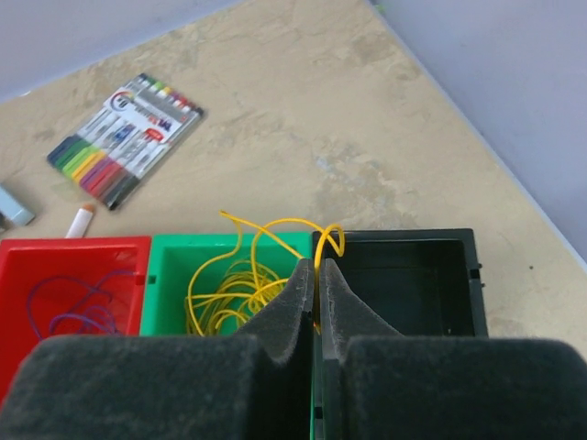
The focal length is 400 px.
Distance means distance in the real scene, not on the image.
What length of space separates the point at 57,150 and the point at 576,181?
507 mm

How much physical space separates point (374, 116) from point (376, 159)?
52mm

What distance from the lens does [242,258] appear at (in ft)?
1.027

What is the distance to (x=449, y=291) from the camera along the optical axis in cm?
31.2

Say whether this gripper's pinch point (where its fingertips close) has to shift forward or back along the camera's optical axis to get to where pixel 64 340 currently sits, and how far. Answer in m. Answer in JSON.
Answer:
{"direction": "back", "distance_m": 0.113}

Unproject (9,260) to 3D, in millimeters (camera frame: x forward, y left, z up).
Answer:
(314, 215, -31)

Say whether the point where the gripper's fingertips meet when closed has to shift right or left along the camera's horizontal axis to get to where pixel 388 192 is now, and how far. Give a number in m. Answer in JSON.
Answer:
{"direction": "right", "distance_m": 0.085}

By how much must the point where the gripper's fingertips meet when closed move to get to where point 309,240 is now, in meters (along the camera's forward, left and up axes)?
(0.145, -0.003, 0.002)

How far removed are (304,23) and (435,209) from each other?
278 millimetres

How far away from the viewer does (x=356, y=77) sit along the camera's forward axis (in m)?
0.444

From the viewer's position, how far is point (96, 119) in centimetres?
44.2

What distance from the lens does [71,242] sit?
31.2 centimetres

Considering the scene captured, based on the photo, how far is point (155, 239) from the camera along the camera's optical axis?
306 millimetres

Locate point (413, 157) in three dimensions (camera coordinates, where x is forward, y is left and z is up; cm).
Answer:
(40.0, -12.2, 6.4)

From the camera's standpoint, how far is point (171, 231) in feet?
1.296

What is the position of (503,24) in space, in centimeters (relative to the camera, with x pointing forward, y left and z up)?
(34.2, -18.7, 17.4)

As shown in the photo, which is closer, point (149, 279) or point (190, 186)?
point (149, 279)

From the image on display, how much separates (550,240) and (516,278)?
5.3 centimetres

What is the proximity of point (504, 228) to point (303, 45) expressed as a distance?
0.303m

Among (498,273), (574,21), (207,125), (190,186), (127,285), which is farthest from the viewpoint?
(207,125)

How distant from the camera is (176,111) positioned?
43.3 cm

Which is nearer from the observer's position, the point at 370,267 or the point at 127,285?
the point at 370,267

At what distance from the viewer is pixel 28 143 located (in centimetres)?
45.2

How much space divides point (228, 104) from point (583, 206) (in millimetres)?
369

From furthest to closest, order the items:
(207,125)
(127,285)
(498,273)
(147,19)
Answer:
(147,19) → (207,125) → (127,285) → (498,273)

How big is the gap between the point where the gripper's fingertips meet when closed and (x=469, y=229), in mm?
180
